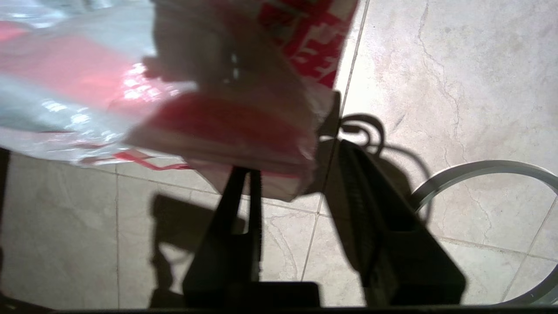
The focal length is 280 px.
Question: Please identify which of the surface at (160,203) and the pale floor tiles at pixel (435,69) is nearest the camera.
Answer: the pale floor tiles at pixel (435,69)

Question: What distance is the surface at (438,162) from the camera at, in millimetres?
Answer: 372 millimetres

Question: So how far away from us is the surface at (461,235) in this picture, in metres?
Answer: 0.40 metres

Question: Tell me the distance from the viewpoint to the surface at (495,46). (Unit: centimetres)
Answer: 33 centimetres

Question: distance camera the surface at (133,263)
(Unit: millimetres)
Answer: 468 millimetres

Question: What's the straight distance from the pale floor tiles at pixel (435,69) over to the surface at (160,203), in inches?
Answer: 17 inches

